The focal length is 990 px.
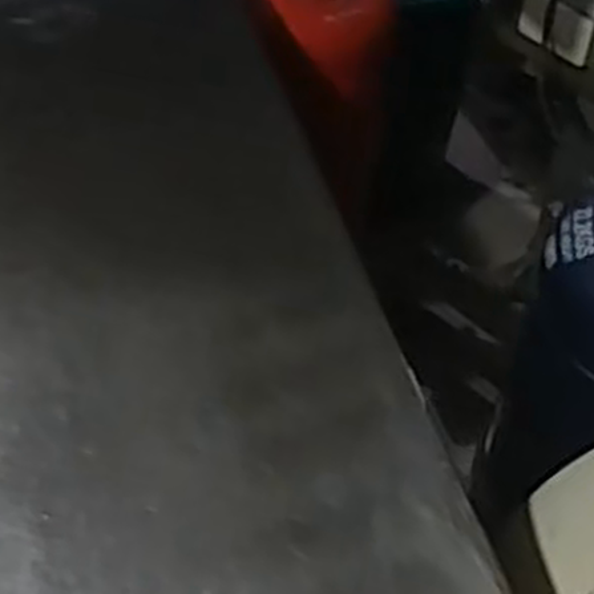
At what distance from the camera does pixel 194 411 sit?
718 mm

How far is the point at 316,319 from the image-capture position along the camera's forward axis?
77.9 centimetres

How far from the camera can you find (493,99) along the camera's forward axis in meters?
2.15

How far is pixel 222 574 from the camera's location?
0.64 m

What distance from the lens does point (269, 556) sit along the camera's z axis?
651 millimetres

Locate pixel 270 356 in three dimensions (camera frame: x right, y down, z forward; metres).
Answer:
(-0.022, 0.044, 0.755)

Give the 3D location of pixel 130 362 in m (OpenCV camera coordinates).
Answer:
(-0.126, 0.049, 0.744)

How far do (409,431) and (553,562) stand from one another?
0.16m

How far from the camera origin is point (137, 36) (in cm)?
106.2

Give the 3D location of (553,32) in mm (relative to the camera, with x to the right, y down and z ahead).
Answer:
(331, -347, 1322)

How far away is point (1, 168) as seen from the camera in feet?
2.93

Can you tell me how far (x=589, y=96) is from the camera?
138.2cm

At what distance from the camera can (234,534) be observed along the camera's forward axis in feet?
2.16
